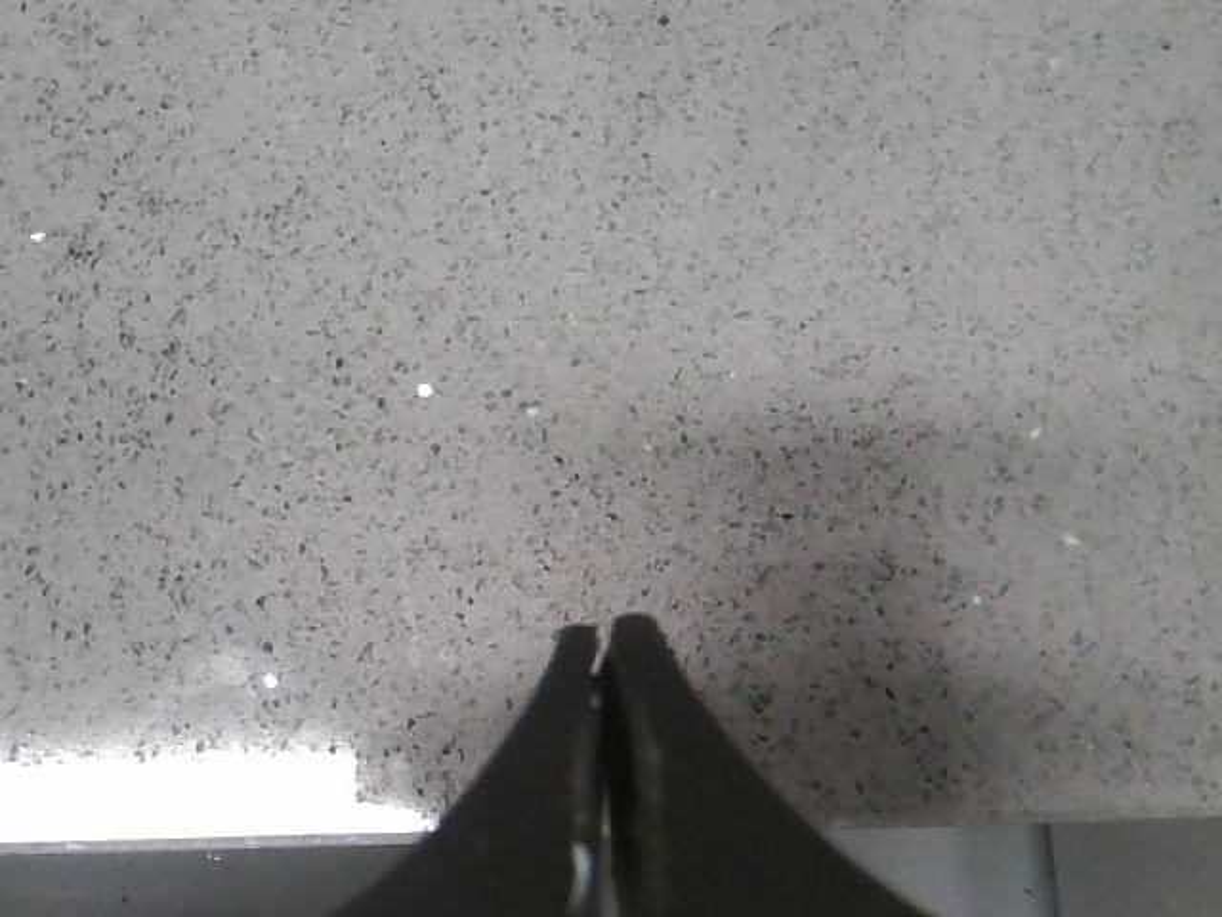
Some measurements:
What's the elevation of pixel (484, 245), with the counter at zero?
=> 0mm
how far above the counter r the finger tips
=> 115mm
